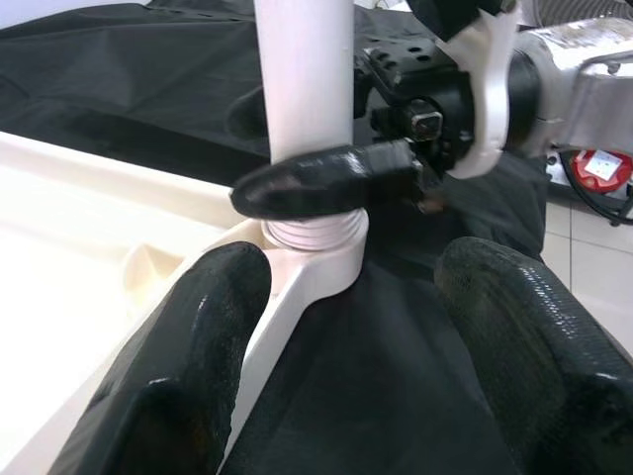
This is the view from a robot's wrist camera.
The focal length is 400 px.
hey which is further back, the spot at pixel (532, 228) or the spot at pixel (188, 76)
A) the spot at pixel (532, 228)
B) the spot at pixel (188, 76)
B
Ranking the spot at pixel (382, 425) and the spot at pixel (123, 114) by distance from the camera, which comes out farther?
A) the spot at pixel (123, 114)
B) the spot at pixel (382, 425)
A
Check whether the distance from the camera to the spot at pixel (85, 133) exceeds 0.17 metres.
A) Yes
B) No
A
